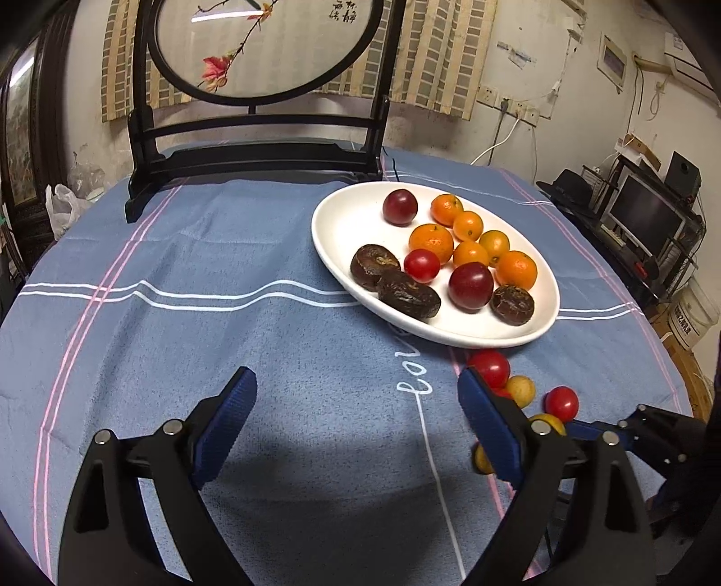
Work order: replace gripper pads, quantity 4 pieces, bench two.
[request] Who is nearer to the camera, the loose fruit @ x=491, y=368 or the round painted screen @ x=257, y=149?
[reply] the loose fruit
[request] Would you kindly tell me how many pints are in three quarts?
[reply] There are six pints in three quarts.
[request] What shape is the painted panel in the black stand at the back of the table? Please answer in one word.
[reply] Round
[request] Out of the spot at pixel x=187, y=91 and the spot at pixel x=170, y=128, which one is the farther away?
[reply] the spot at pixel x=170, y=128
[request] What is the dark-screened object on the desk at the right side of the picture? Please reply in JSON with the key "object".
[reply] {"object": "computer monitor"}
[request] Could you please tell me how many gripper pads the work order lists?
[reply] The work order lists 4 pieces.
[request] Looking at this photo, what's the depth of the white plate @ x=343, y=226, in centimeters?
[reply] ~27.5 cm
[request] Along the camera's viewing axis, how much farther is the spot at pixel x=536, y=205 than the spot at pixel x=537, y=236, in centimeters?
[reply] ~9.6 cm
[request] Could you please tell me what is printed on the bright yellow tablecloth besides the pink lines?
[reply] The tablecloth is actually blue, and besides the pink lines it has white lines and some white lettering.
